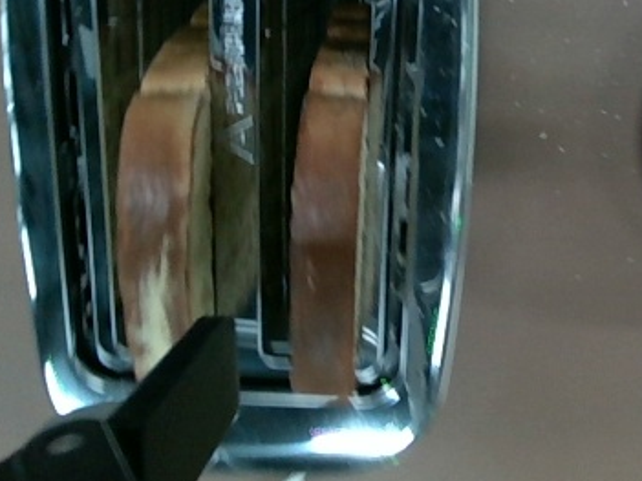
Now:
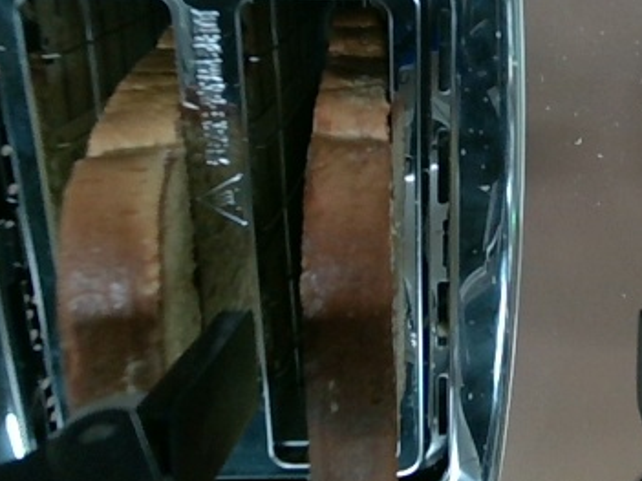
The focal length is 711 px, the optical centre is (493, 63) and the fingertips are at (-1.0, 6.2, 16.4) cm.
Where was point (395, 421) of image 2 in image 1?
[354, 325]
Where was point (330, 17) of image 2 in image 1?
[330, 9]
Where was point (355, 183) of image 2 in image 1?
[337, 125]
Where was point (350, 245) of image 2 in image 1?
[329, 173]
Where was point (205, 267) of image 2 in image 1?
[219, 193]
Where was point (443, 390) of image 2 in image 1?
[399, 310]
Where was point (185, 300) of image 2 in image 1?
[203, 213]
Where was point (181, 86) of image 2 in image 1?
[211, 48]
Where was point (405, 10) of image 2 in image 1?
[384, 0]
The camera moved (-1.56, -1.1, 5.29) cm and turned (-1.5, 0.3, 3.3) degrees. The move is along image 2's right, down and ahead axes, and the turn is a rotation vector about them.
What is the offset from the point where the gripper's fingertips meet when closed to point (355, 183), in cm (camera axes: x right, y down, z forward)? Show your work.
Match in image 1: (337, 125)
Lens distortion: small
With the camera's turn undone = (337, 125) rotated by (1.5, -0.3, -3.3) degrees = (337, 115)
Disparity in y = 115 − 183 = -68 px
Pixels from centre = 115 − 63 = 52 px
Depth = (focal length × move down − pixels from centre × move ahead) ÷ disparity = (711 × (-1.1) − 52 × 5.29) ÷ (-68) = (-782.1 − 275.08) ÷ (-68) = -1057.18 ÷ (-68) = 15.5 cm
Right of the camera = (x − centre x) × depth ÷ focal length = (355 − 493) × 15.5 ÷ 711 = -3.0 cm
Down from the camera = (y − centre y) × depth ÷ focal length = (183 − 63) × 15.5 ÷ 711 = 2.6 cm
Offset = (right, down, depth) − fingertips = (-3.0, 2.6, 15.5) − (-1.0, 6.2, 16.4) = (-2.0, -3.6, -0.9) cm
Between the fingers? no
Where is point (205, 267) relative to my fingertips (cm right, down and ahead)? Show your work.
Match in image 1: (219, 193)
Lens distortion: small
With the camera's turn undone = (219, 193) rotated by (1.5, -0.3, -3.3) degrees = (223, 190)
Disparity in y = 190 − 267 = -77 px
Pixels from centre = 190 − 63 = 127 px
Depth = (focal length × move down − pixels from centre × move ahead) ÷ disparity = (711 × (-1.1) − 127 × 5.29) ÷ (-77) = (-782.1 − 671.83) ÷ (-77) = -1453.93 ÷ (-77) = 18.9 cm
Right of the camera = (x − centre x) × depth ÷ focal length = (205 − 493) × 18.9 ÷ 711 = -7.7 cm
Down from the camera = (y − centre y) × depth ÷ focal length = (267 − 63) × 18.9 ÷ 711 = 5.4 cm
Offset = (right, down, depth) − fingertips = (-7.7, 5.4, 18.9) − (-1.0, 6.2, 16.4) = (-6.7, -0.8, 2.5) cm
Between the fingers? no
